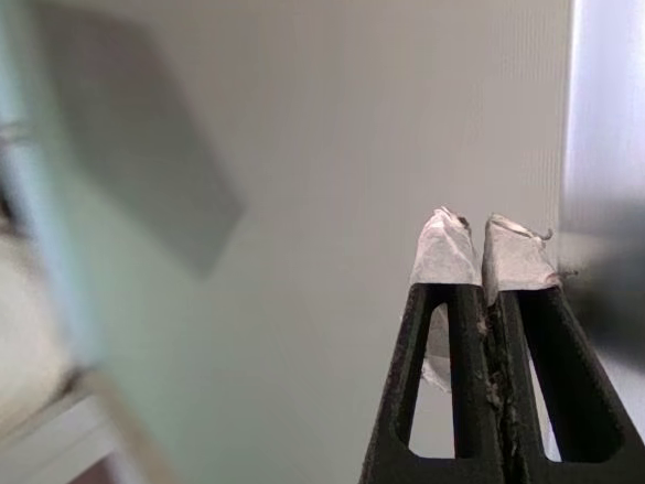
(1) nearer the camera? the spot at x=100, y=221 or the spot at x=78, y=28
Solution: The spot at x=78, y=28.
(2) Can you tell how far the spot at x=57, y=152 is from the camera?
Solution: 580 mm.
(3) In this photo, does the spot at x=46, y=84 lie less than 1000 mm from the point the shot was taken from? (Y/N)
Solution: Y.
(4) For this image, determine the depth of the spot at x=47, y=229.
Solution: 625 mm.
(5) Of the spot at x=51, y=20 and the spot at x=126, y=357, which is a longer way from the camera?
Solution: The spot at x=126, y=357.
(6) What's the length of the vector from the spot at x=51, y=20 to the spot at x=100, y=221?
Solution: 145 mm.
